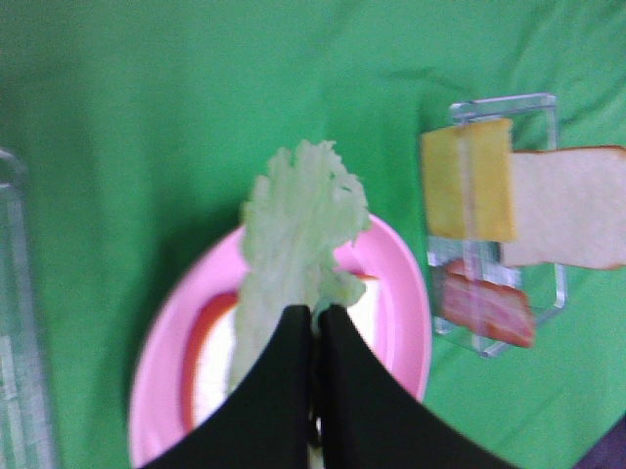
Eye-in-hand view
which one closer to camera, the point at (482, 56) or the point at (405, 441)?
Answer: the point at (405, 441)
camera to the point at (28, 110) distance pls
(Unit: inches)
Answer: 8.9 inches
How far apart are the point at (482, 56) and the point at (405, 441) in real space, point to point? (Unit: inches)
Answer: 17.2 inches
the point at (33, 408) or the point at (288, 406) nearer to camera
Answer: the point at (288, 406)
